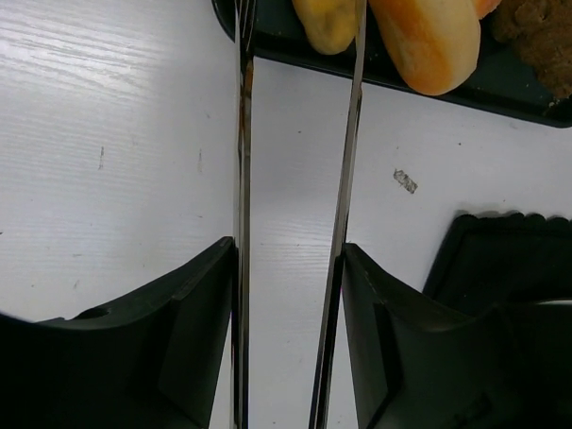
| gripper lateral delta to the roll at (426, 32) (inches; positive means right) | +2.9 |
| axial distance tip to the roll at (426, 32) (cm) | 12.2 |
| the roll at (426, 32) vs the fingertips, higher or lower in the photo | higher |
